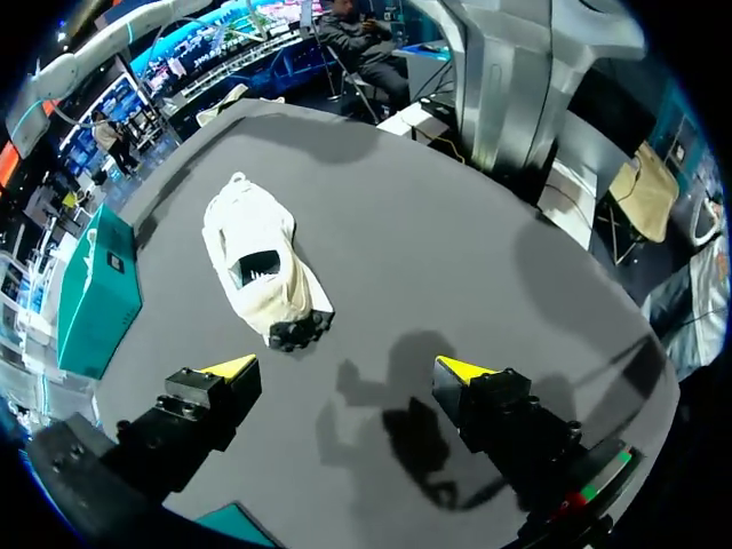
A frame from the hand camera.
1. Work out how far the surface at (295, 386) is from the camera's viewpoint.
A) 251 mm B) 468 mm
A
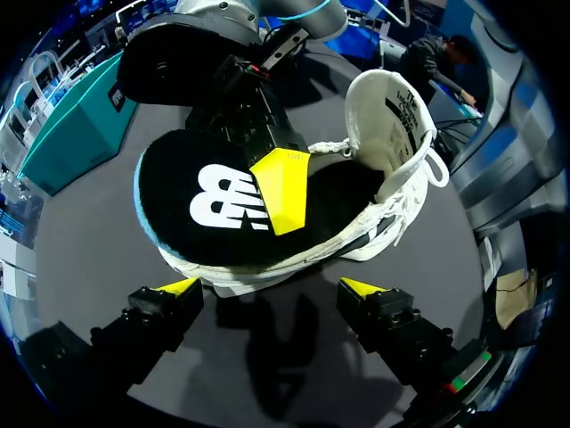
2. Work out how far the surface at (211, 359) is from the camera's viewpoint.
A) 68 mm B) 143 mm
B
